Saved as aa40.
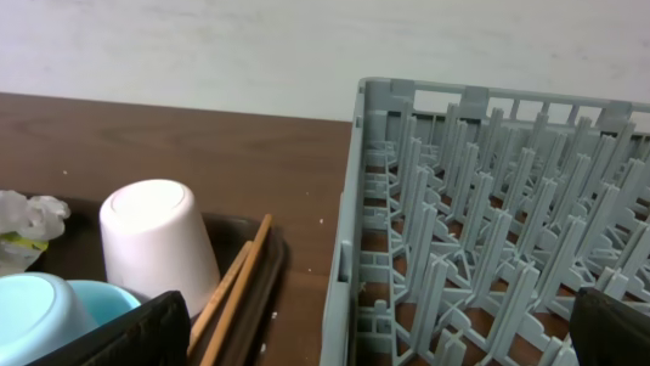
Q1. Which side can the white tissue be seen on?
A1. left

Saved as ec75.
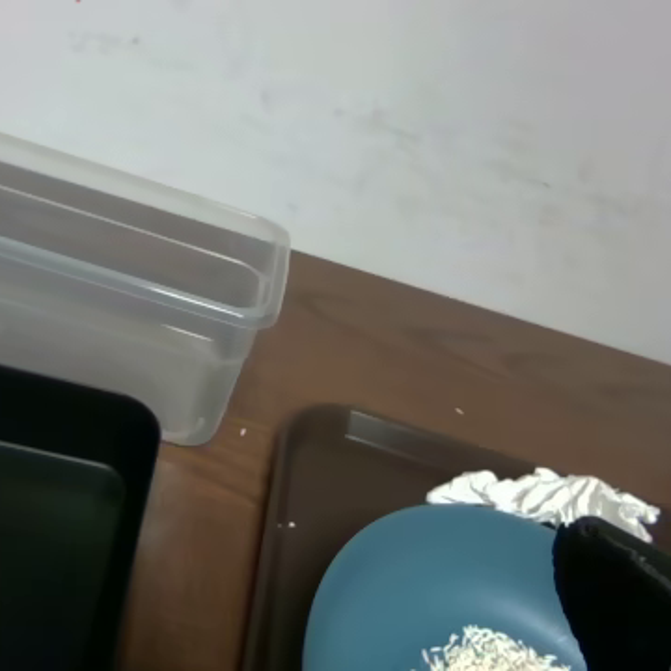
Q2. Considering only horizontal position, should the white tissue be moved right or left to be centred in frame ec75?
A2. left

